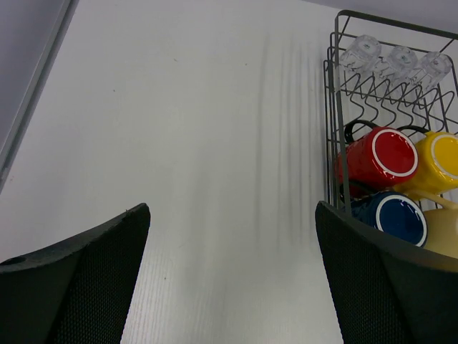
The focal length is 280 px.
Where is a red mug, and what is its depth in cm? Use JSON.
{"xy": [379, 156], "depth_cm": 37.0}
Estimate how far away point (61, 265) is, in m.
0.075
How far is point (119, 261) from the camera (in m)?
0.111
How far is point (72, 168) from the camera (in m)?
0.412
